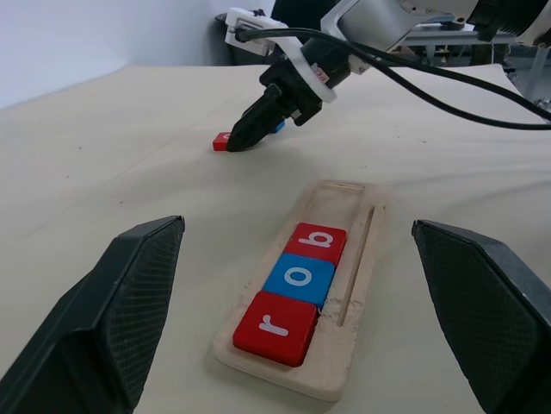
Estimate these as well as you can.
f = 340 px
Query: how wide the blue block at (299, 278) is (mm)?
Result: ~33 mm
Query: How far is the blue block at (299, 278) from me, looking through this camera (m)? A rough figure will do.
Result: ~0.19 m
